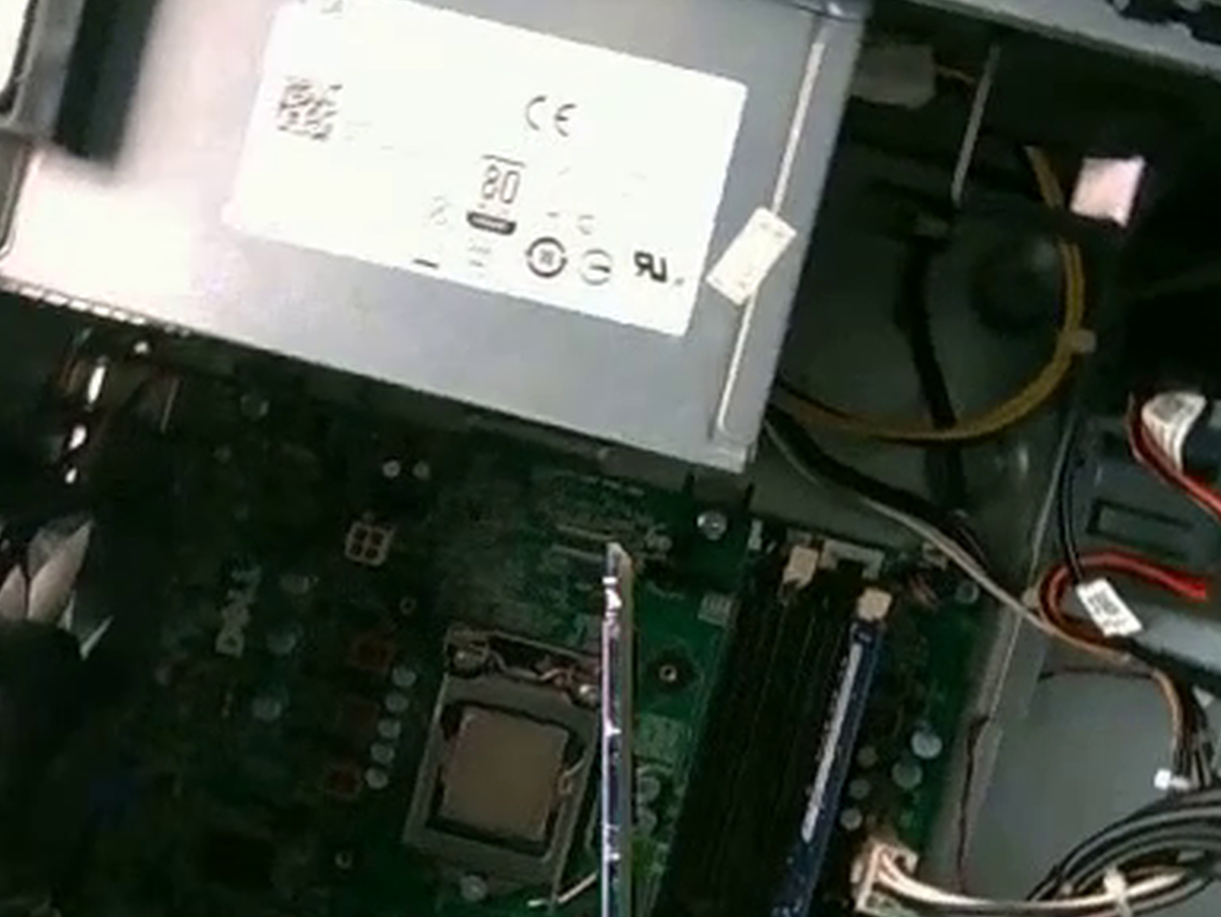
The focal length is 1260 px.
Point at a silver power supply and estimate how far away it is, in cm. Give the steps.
Location: (483, 191)
Edges: (103, 55), (803, 236)
Apparent span = √((803 - 103)² + (236 - 55)²) = 723 px
Actual span ≈ 11.9 cm
Distance = focal length × actual span / apparent span = 1260 × 11.9 / 723 = 20.7 cm
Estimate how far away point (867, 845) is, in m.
0.335
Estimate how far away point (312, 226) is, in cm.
20.8
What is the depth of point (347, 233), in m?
0.208
